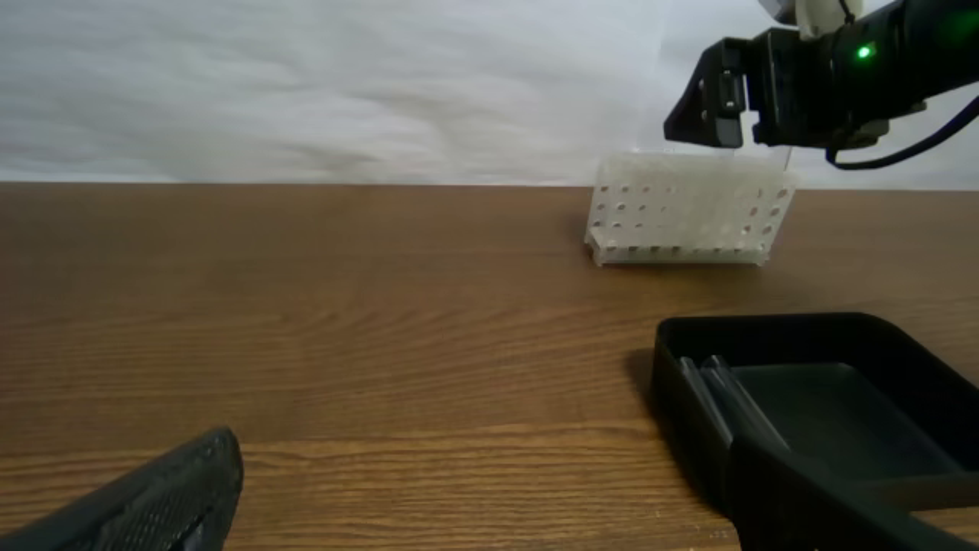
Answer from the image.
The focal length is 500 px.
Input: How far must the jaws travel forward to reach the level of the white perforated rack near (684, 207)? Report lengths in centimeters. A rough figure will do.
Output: 37 cm
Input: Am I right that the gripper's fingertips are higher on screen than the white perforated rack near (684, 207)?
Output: no
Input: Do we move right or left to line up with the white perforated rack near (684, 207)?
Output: right
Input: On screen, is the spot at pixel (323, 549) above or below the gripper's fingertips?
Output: below
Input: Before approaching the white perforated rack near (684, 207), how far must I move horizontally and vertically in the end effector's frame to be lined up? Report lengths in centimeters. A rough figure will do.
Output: right: 18 cm / down: 7 cm
